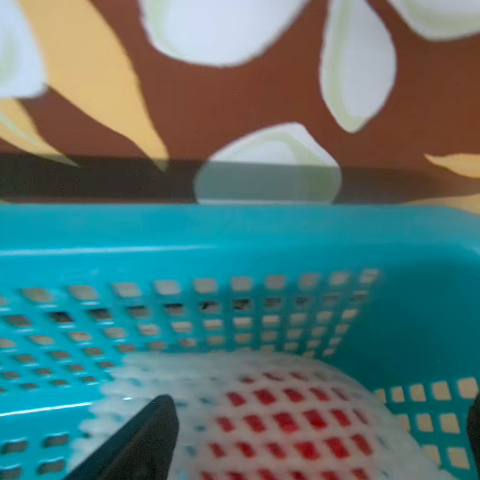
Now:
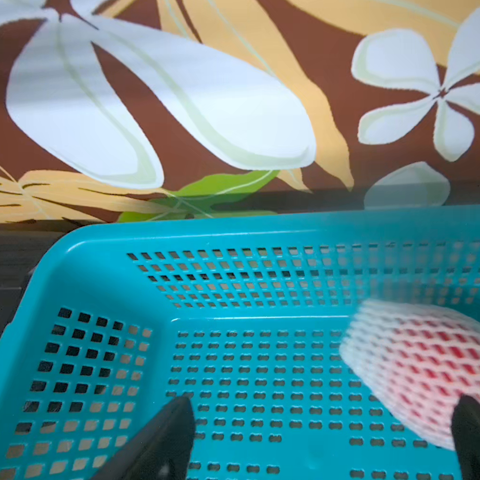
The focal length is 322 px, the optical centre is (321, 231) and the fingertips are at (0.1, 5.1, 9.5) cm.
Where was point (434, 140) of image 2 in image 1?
[322, 77]
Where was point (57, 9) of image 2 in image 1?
out of view
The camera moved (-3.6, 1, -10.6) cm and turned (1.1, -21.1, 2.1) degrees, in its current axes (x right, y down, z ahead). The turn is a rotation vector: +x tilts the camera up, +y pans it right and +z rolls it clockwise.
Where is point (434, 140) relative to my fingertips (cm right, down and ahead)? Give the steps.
Same point in image 1: (322, 77)
Lens distortion: small
Corrected for the turn = (322, 77) rotated by (-1.1, 21.1, -2.1) degrees = (440, 72)
Disparity in y = 72 − 140 = -68 px
Pixels from centre = 72 − 231 = -159 px
Depth = (focal length × move down − pixels from centre × move ahead) ÷ disparity = (322 × 1 − (-159) × (-10.6)) ÷ (-68) = (322 − 1685.4) ÷ (-68) = -1363.4 ÷ (-68) = 20.1 cm
Right of the camera ≈ 7.1 cm
Down from the camera ≈ -5.3 cm
Offset = (right, down, depth) − fingertips = (7.1, -5.3, 20.1) − (0.1, 5.1, 9.5) = (7.0, -10.4, 10.6) cm
Between the fingers? no
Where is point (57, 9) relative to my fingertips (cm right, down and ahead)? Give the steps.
Same point in image 1: out of view, so can't triangulate
Depth by eye ≈ 13.9 cm
Right of the camera ≈ -11.4 cm
Down from the camera ≈ -9.0 cm
Offset = (right, down, depth) − fingertips = (-11.4, -9.0, 13.9) − (0.1, 5.1, 9.5) = (-11.5, -14.1, 4.4) cm
Between the fingers? no
